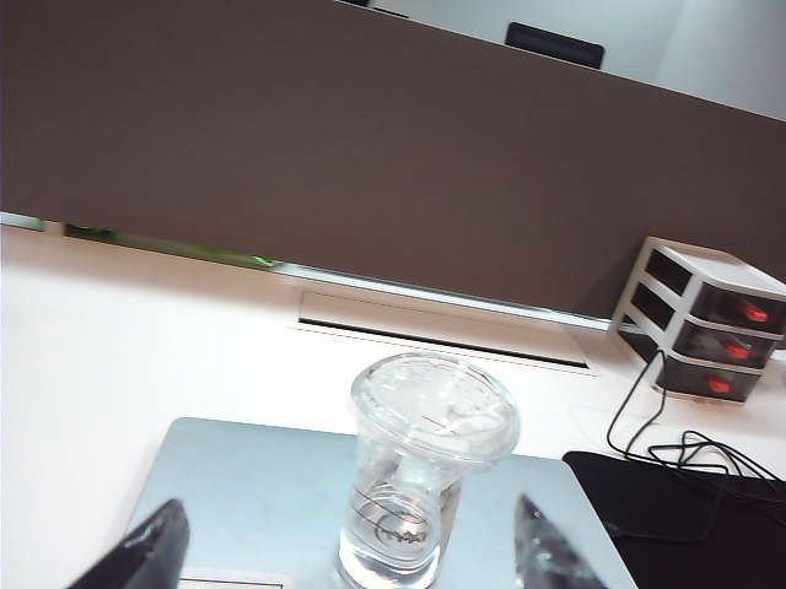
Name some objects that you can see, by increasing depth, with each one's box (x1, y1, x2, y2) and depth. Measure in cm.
clear plastic cup: [338, 353, 519, 589]; 27.8 cm
silver laptop: [130, 418, 635, 589]; 36.0 cm
black mouse pad: [562, 452, 786, 589]; 45.6 cm
black cable: [604, 348, 786, 544]; 59.7 cm
white drawer organizer: [610, 237, 786, 401]; 65.6 cm

